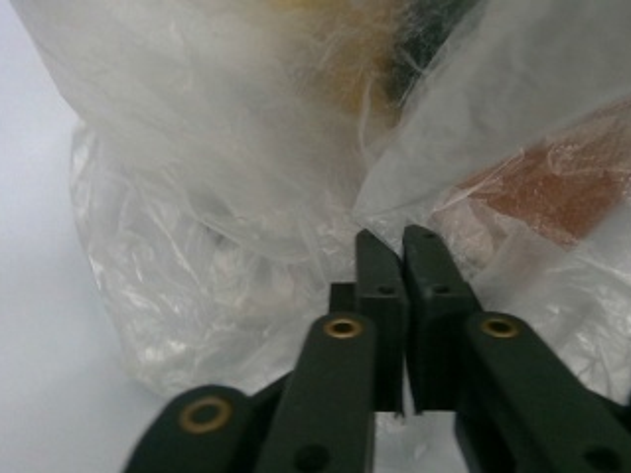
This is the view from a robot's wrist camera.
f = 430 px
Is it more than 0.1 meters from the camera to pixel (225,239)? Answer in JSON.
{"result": true}

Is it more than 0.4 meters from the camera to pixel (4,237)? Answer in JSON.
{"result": false}

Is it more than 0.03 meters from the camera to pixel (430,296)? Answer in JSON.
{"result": true}

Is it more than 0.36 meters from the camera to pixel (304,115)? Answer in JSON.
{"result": false}

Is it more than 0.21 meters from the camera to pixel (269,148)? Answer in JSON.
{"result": false}

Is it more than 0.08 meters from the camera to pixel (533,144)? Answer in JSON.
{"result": true}

